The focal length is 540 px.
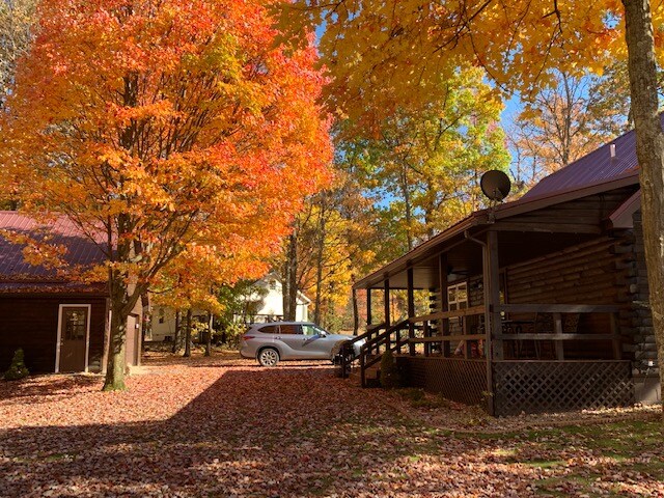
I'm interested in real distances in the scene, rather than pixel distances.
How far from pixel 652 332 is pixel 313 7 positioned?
798 cm

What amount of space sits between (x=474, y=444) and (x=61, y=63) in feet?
34.1

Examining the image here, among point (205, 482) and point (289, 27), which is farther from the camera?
point (289, 27)

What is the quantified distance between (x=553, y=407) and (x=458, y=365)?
6.87ft

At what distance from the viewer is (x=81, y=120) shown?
12.0 m

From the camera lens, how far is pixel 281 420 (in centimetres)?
890

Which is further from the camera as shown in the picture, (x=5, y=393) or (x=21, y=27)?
(x=21, y=27)

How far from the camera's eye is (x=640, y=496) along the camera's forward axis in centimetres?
465

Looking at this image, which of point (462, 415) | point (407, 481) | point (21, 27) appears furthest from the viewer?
point (21, 27)

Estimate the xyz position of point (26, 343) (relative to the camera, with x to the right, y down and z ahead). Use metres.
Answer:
(-10.35, 3.22, 18.38)

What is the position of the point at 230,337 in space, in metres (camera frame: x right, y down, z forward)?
(-6.32, 5.54, 33.88)

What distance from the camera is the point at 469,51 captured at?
752 cm

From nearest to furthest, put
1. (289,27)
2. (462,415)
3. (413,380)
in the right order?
1. (289,27)
2. (462,415)
3. (413,380)

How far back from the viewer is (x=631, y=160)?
1230 cm

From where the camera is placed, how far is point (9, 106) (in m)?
12.1

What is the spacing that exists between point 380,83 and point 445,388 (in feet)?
21.7

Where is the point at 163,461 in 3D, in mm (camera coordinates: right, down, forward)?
(-1918, 2414, 6172)

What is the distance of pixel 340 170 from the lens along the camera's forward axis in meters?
28.5

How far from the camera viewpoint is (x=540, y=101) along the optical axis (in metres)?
26.1

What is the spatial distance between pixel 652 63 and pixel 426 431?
211 inches

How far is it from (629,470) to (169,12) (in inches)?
429

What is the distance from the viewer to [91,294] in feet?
59.8

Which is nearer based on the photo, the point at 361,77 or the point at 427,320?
the point at 361,77
